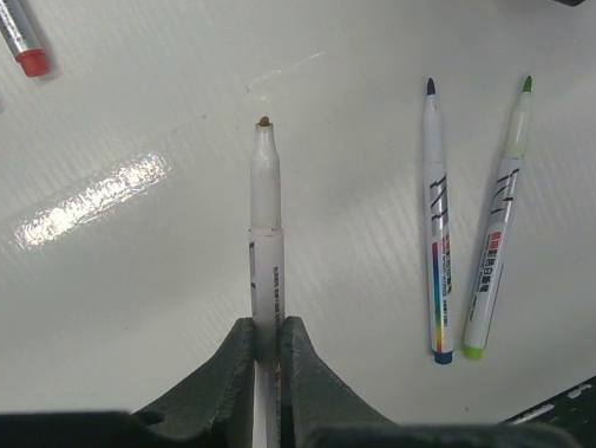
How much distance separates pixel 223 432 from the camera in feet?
0.21

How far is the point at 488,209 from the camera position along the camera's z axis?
0.715 feet

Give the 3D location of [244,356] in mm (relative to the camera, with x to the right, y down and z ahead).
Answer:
(-12, 31, 105)

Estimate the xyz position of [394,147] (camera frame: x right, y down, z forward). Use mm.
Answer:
(43, -34, 207)

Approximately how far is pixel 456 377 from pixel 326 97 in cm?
15.7

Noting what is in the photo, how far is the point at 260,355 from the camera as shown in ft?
0.41

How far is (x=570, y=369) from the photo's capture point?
9.57 inches

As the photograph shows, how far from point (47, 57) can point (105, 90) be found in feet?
0.08

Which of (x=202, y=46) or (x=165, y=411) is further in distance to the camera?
(x=202, y=46)

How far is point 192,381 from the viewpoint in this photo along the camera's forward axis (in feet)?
0.30

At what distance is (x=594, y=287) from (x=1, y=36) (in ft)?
0.96

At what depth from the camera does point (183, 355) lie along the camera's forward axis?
0.717 ft

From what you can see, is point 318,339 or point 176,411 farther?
point 318,339

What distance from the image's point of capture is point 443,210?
208 millimetres

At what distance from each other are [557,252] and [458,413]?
0.10m

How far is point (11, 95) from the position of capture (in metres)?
0.19

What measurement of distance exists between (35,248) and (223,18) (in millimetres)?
128

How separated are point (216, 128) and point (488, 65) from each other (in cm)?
12.1

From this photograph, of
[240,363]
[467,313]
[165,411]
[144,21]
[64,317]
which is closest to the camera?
[165,411]

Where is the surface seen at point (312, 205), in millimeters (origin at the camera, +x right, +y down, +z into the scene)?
(6, -8, 209)

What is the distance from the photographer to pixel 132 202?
0.658 feet

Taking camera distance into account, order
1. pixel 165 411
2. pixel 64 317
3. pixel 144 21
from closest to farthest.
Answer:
pixel 165 411
pixel 144 21
pixel 64 317

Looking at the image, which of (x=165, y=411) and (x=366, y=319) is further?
(x=366, y=319)
